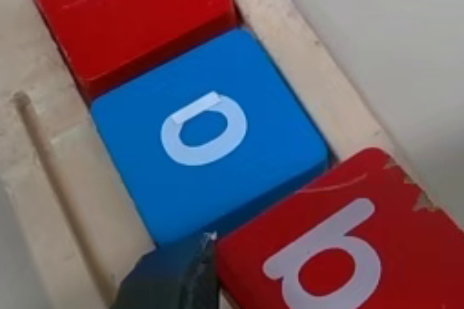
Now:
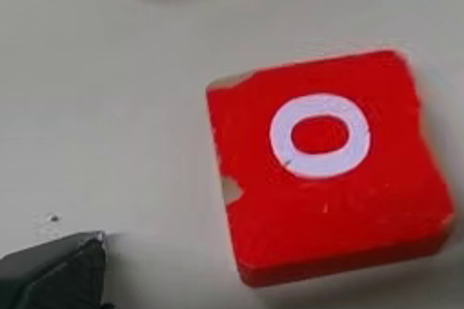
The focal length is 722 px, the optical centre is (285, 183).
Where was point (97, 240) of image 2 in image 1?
on the gripper
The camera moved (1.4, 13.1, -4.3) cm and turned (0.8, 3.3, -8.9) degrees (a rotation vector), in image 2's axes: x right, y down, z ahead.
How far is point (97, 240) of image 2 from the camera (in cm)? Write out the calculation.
In image 1: it moves with the camera, so can't triangulate
Depth by eye ≈ 9.5 cm
